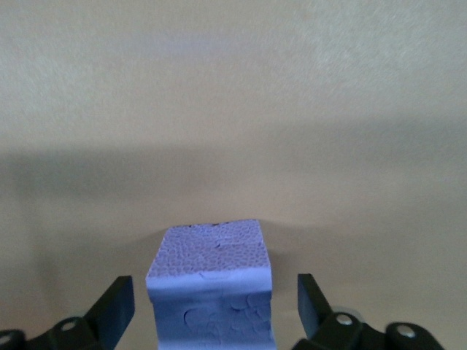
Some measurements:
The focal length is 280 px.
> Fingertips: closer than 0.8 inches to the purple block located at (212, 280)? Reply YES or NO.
NO.
